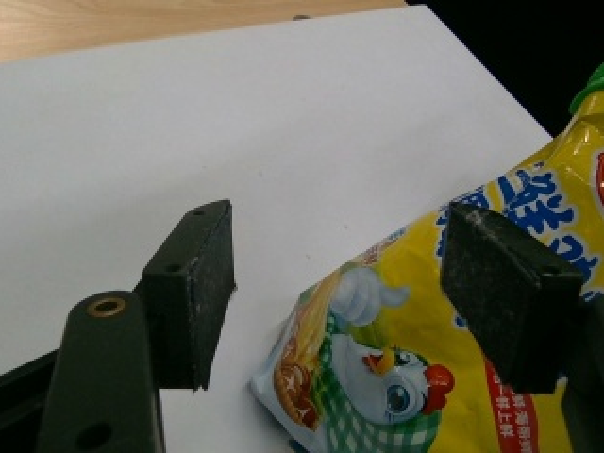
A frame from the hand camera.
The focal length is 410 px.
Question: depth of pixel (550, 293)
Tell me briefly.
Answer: Roughly 69 mm.

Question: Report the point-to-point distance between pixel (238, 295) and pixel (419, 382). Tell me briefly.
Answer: About 121 mm.

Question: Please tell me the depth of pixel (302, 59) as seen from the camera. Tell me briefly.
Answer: 379 mm.

